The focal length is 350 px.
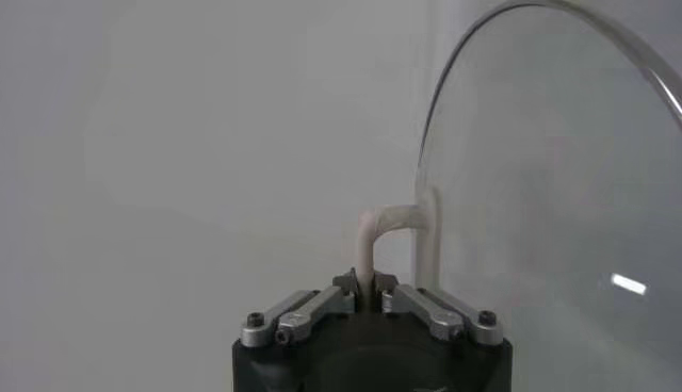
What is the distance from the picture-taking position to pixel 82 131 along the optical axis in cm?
49.1

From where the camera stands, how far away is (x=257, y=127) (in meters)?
0.50

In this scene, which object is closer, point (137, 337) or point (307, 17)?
point (307, 17)

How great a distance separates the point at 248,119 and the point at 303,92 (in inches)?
3.39

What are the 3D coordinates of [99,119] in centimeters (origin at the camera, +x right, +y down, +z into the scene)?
(-34.1, -10.9, 48.7)

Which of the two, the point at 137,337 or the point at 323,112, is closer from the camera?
the point at 323,112

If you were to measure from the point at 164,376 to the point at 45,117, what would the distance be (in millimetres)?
446

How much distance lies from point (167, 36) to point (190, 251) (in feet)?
1.01

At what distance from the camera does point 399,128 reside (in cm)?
50.6

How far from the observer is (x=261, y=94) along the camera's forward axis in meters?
0.49

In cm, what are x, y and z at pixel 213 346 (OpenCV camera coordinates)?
(-21.7, 25.0, 58.5)

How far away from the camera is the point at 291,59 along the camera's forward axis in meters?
0.48

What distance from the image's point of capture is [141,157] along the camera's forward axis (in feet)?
1.65

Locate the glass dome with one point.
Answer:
[555,191]

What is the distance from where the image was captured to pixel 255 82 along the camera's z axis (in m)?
0.48

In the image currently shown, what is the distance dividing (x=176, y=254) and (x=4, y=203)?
0.26 meters

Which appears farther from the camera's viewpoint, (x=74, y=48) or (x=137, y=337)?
(x=137, y=337)

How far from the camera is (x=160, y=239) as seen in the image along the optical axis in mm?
534
